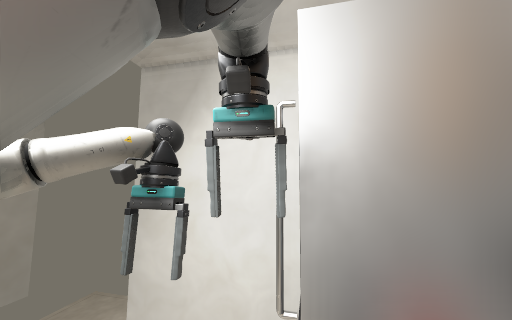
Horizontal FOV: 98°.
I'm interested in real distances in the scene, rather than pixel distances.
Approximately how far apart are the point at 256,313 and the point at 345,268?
1.777m

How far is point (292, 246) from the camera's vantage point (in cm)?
189.8

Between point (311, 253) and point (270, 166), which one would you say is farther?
point (270, 166)

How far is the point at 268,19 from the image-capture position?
165mm

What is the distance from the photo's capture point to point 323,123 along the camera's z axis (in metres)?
0.546

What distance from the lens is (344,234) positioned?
1.678 ft

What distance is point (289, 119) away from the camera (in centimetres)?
200.8

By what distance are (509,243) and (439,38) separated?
0.450m

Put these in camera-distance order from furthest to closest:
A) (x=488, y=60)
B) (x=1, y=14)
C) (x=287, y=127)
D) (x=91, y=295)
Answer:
(x=91, y=295) > (x=287, y=127) > (x=488, y=60) > (x=1, y=14)

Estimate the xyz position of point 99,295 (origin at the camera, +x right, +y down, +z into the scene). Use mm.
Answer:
(-1909, 1653, 2738)

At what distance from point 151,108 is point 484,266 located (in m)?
2.579

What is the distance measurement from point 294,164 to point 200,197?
3.076 ft

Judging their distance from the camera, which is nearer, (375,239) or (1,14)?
(1,14)

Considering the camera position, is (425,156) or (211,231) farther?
(211,231)

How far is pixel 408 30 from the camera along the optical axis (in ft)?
1.711

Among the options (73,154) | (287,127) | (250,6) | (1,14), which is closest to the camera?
(1,14)

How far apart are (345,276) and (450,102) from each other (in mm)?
446

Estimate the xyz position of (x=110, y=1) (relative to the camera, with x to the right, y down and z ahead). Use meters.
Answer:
(-0.027, -0.029, 0.041)

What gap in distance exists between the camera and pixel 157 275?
2162mm

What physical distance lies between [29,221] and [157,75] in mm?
2398

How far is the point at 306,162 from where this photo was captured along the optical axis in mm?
547

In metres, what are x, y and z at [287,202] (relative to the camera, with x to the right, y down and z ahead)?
(0.273, 0.368, 1.942)

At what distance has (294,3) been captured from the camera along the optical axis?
5.064ft
